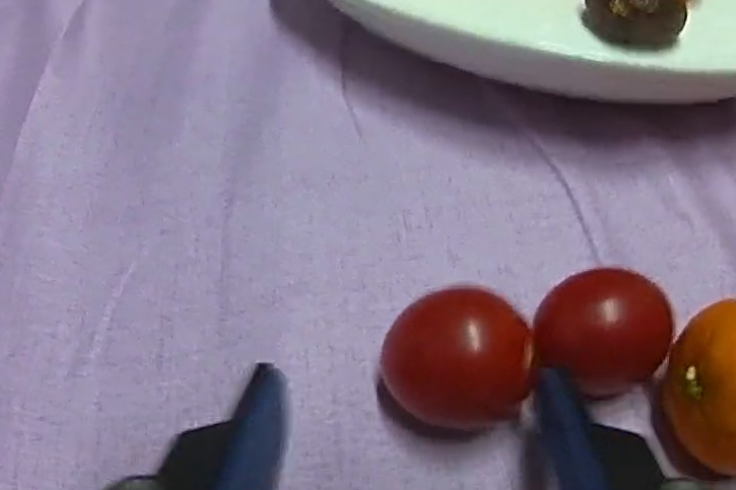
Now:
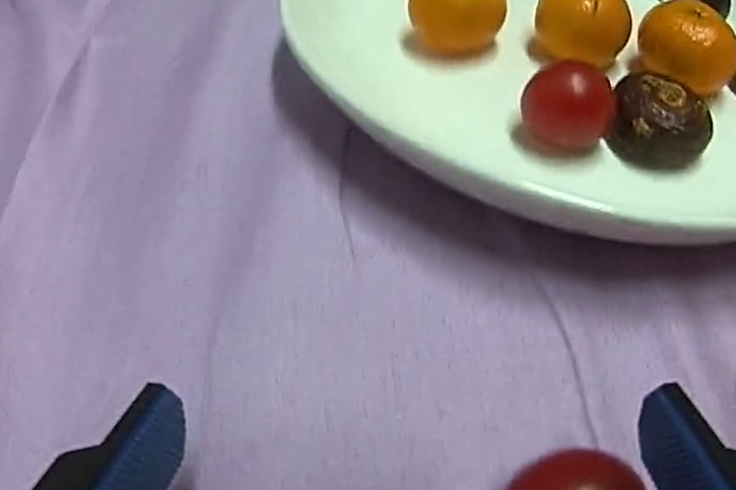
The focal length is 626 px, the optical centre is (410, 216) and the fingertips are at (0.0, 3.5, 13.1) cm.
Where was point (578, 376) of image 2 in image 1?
[583, 221]
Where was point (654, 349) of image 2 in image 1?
[653, 197]
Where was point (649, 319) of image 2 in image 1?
[645, 173]
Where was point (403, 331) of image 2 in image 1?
[412, 190]
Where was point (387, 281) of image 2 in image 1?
[392, 150]
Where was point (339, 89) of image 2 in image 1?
out of view
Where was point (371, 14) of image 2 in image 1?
out of view
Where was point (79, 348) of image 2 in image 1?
[98, 240]
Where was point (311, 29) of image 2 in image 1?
out of view
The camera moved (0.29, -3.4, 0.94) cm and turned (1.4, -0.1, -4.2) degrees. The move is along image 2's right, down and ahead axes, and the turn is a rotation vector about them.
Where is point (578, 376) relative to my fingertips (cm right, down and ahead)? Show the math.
Same point in image 1: (583, 221)
Lens distortion: small
Corrected for the turn = (583, 221) rotated by (-1.4, 0.1, 4.2) degrees = (583, 249)
Disparity in y = 249 - 376 = -127 px
Pixels from centre = 249 - 216 = 33 px
Depth = (focal length * move down - pixels from centre * move ahead) / disparity = (626 * (-3.4) - 33 * 0.94) / (-127) = (-2128.4 - 31.02) / (-127) = -2159.42 / (-127) = 17.0 cm
Right of the camera ≈ 4.8 cm
Down from the camera ≈ 4.6 cm
Offset = (right, down, depth) - fingertips = (4.8, 4.6, 17.0) - (0.0, 3.5, 13.1) = (4.8, 1.1, 3.9) cm
Is that point where the fingertips would close? no
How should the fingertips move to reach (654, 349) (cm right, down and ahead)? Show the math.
Same point in image 1: (653, 197)
Lens distortion: too large to triangulate
Depth by eye ≈ 16.8 cm
Right of the camera ≈ 7.1 cm
Down from the camera ≈ 3.8 cm
Offset = (right, down, depth) - fingertips = (7.1, 3.8, 16.8) - (0.0, 3.5, 13.1) = (7.1, 0.3, 3.7) cm
Is that point where the fingertips would close? no
